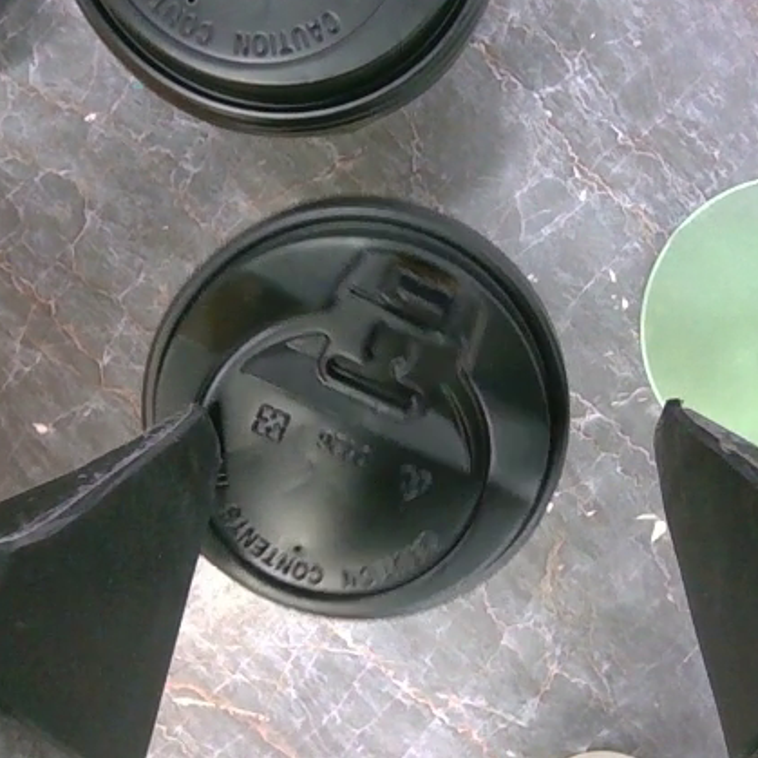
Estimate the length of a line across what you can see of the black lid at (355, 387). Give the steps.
Actual size ≈ 8.5 cm
Endpoints: (278, 216), (449, 597)
Apparent size = √((449 − 278)² + (597 − 216)²) = 418 px
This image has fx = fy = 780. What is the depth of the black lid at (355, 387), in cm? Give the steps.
Distance = focal length × actual size ÷ apparent size = 780 × 8.5 ÷ 418 = 15.9 cm
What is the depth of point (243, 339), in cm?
15.2
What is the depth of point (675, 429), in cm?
13.9
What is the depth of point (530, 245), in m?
0.275
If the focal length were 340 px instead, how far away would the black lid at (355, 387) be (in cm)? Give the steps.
Distance = focal length × actual size ÷ apparent size = 340 × 8.5 ÷ 418 = 6.9 cm
